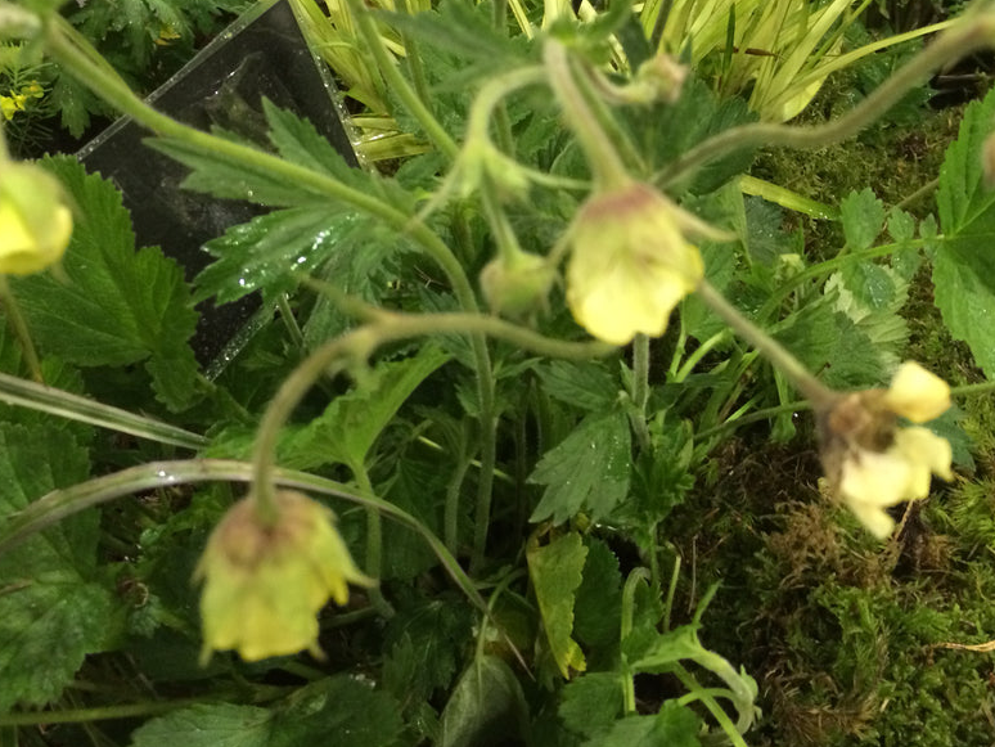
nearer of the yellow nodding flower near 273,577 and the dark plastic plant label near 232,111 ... yellow nodding flower
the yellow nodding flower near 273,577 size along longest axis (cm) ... 2.6
